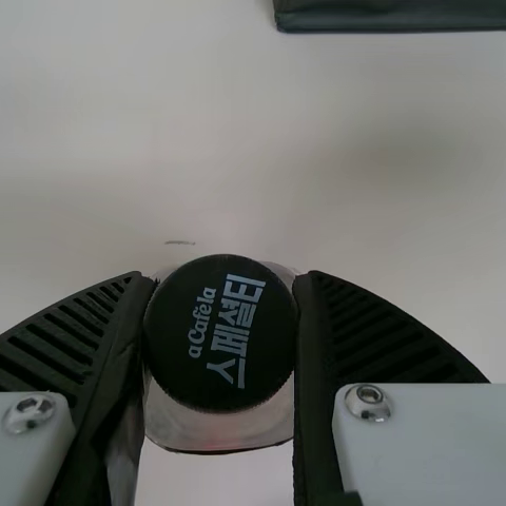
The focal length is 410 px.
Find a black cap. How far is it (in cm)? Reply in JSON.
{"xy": [221, 318], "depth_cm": 10.1}
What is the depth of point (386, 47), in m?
0.405
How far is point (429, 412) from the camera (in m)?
0.066
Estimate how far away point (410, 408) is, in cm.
6.6
